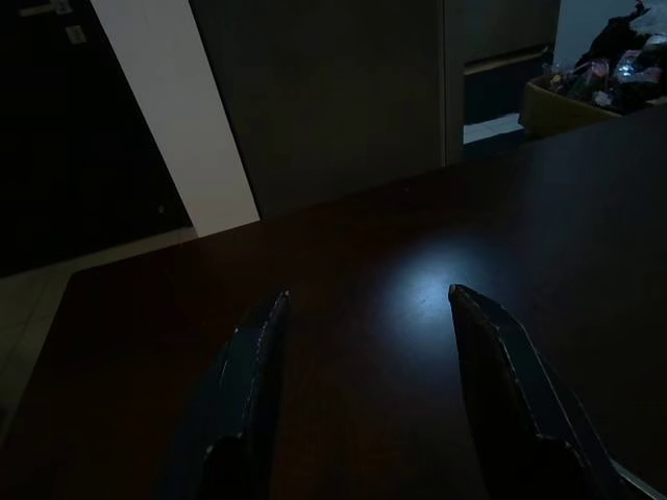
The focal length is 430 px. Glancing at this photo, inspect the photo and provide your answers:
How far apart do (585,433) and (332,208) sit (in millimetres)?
419

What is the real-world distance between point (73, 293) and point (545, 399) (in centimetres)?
46.6

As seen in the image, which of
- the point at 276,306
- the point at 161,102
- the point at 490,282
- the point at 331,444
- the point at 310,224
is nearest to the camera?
the point at 276,306

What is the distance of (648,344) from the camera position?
0.869ft

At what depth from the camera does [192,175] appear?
35.04 inches

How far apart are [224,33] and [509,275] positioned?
71.5 cm

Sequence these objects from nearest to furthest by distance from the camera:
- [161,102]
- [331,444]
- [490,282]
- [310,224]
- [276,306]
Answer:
[276,306]
[331,444]
[490,282]
[310,224]
[161,102]

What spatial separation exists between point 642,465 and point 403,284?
0.189 metres

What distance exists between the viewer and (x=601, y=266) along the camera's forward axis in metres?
0.330

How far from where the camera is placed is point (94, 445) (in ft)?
0.920

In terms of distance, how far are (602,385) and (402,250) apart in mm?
190

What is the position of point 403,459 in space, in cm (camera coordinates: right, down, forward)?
(3.8, 11.8, 23.5)

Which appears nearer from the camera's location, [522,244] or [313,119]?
[522,244]

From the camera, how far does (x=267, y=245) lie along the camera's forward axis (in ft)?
1.434

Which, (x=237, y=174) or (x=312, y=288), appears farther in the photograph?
(x=237, y=174)

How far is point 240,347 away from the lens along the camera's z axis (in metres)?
0.080

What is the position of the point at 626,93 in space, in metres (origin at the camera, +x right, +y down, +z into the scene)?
(0.942, -0.501, 1.364)

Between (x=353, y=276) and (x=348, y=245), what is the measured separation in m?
0.049

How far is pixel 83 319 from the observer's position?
390mm

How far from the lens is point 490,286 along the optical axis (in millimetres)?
333

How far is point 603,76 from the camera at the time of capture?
1.436m

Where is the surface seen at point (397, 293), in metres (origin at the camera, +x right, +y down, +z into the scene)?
(0.050, 0.037, 0.346)

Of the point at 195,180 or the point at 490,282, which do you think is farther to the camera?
the point at 195,180
